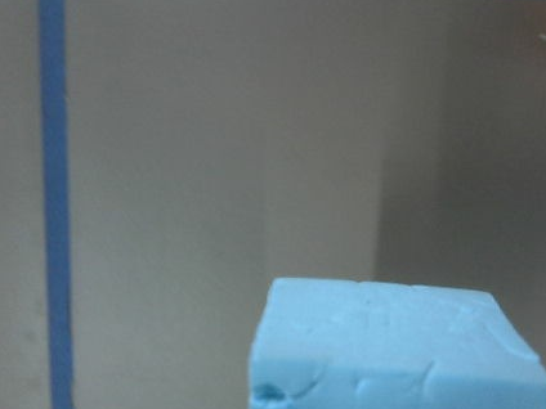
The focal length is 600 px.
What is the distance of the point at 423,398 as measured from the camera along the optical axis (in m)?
0.11

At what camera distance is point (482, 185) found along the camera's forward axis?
0.23m

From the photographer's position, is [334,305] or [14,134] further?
[14,134]

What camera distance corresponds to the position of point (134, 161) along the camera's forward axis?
0.804 ft

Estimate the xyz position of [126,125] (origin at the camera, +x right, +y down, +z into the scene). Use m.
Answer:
(-0.057, -0.031, 0.244)

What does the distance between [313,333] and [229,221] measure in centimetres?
12.3

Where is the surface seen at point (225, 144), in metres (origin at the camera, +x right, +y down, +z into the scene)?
(-0.018, -0.023, 0.241)

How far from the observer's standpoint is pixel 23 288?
0.26 metres

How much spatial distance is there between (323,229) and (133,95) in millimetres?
91

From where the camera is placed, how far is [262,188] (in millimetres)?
241

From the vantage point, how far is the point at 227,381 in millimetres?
250

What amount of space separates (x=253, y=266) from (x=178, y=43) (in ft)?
0.30

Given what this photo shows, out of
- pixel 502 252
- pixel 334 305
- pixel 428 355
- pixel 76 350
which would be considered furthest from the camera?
pixel 76 350

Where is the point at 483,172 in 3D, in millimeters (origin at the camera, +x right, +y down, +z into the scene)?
(83, -13, 230)

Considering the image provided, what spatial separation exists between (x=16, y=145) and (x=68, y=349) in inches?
3.36

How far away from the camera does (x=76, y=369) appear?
257 millimetres

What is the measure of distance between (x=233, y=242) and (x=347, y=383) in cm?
13.7

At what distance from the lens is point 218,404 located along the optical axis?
0.25 m

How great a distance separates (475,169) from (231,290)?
0.359ft

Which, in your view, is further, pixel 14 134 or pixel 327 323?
pixel 14 134

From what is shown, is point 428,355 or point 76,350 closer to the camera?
point 428,355

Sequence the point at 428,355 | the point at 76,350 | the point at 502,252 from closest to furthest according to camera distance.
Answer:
the point at 428,355, the point at 502,252, the point at 76,350

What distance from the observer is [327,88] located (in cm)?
23.4
